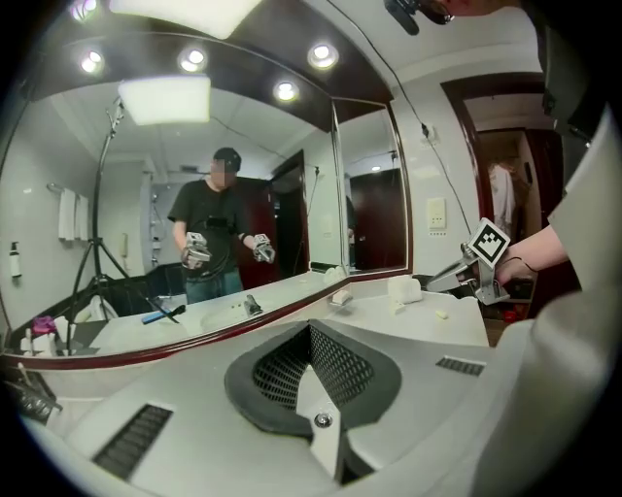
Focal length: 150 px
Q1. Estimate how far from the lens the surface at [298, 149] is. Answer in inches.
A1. Looks like 50.7 in.

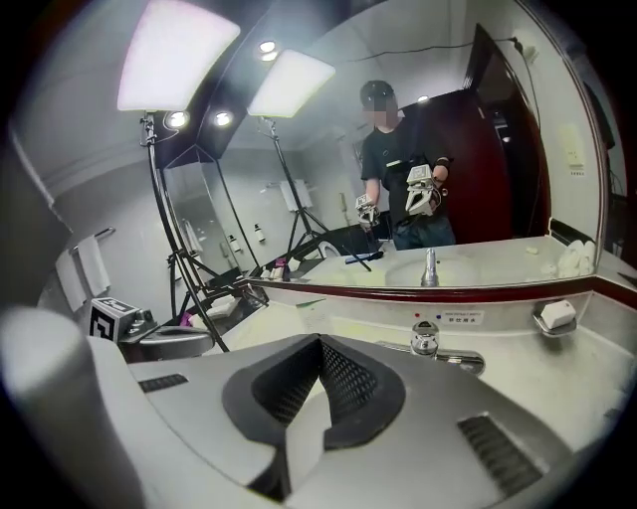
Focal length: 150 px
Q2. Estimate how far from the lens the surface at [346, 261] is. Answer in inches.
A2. Looks like 38.4 in.

